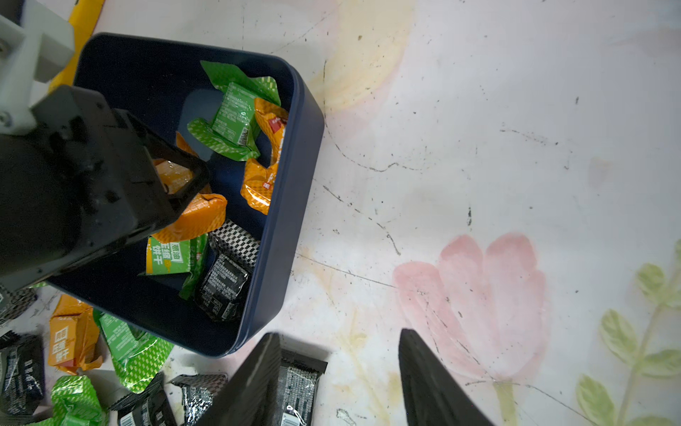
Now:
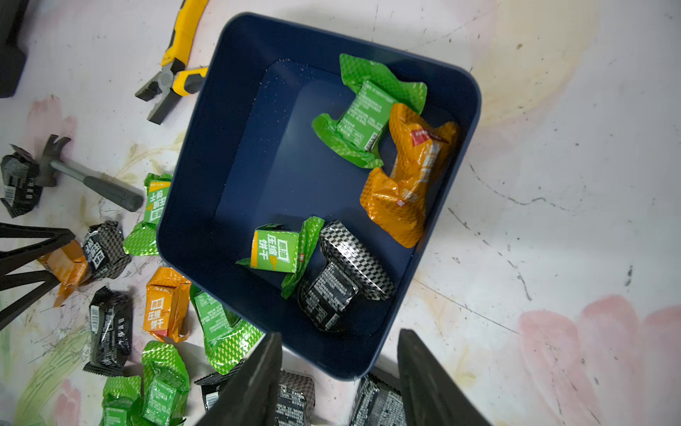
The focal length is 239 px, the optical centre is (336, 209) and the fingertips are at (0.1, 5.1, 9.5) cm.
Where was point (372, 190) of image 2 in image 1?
[246, 179]
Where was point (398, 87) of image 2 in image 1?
[253, 83]
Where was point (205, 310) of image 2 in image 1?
[110, 329]
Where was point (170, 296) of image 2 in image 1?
[74, 324]
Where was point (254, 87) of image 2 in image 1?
[143, 103]
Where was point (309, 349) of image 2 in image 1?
[206, 342]
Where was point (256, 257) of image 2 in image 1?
[151, 264]
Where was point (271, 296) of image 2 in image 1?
[175, 301]
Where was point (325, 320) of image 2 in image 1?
[221, 311]
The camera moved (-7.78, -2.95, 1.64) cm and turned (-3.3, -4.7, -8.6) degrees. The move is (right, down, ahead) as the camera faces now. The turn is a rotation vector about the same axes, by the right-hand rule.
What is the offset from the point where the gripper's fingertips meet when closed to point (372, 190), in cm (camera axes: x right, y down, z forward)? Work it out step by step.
Match in image 1: (246, 179)
Lens distortion: small
With the camera's turn undone = (246, 179) rotated by (3.3, 4.7, 8.6) degrees = (273, 154)
Disparity in x = 273 − 372 = -99 px
Pixels from centre = 273 − 336 = -63 px
Depth = (focal length × move right − pixels from centre × move ahead) ÷ disparity = (239 × (-7.78) − (-63) × 1.64) ÷ (-99) = (-1859.42 − (-103.32)) ÷ (-99) = -1756.1 ÷ (-99) = 17.7 cm
Right of the camera = (x − centre x) × depth ÷ focal length = (372 − 336) × 17.7 ÷ 239 = 2.7 cm
Down from the camera = (y − centre y) × depth ÷ focal length = (190 − 209) × 17.7 ÷ 239 = -1.4 cm
Offset = (right, down, depth) − fingertips = (2.7, -1.4, 17.7) − (0.1, 5.1, 9.5) = (2.6, -6.5, 8.2) cm
If I closed now, would that point be between the fingertips? no
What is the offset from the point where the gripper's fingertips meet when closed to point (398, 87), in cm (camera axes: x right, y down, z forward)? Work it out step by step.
Match in image 1: (253, 83)
Lens distortion: small
With the camera's turn undone = (253, 83) rotated by (3.3, 4.7, 8.6) degrees = (293, 58)
Disparity in x = 293 − 398 = -105 px
Pixels from centre = 293 − 336 = -43 px
Depth = (focal length × move right − pixels from centre × move ahead) ÷ disparity = (239 × (-7.78) − (-43) × 1.64) ÷ (-105) = (-1859.42 − (-70.52)) ÷ (-105) = -1788.9 ÷ (-105) = 17.0 cm
Right of the camera ≈ 4.4 cm
Down from the camera ≈ -8.1 cm
Offset = (right, down, depth) − fingertips = (4.4, -8.1, 17.0) − (0.1, 5.1, 9.5) = (4.3, -13.2, 7.5) cm
If I closed now, would that point be between the fingertips? no
